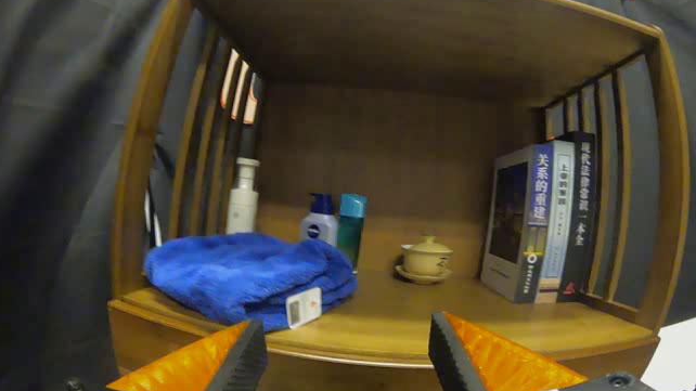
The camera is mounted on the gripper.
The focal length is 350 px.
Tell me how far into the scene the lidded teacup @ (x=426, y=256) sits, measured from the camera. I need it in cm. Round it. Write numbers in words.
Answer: fifty-three centimetres
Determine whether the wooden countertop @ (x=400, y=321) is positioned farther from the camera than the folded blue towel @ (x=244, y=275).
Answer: yes
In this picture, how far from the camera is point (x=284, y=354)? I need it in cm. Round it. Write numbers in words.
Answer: twenty-six centimetres
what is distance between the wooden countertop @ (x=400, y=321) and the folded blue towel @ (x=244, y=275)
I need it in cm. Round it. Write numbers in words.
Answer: eighteen centimetres
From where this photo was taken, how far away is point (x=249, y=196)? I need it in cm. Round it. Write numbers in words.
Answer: fifty-three centimetres
